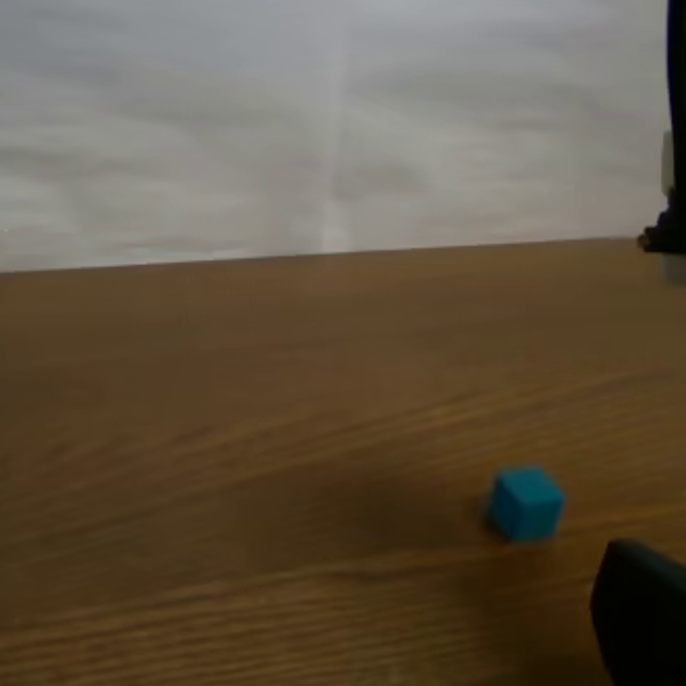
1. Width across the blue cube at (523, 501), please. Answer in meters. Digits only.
0.038
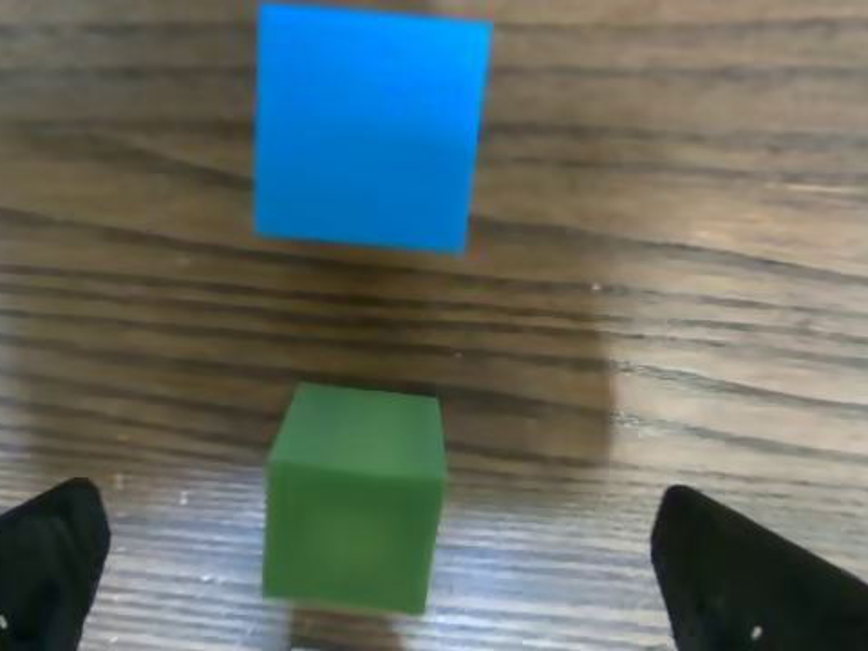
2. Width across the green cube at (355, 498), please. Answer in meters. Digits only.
0.027
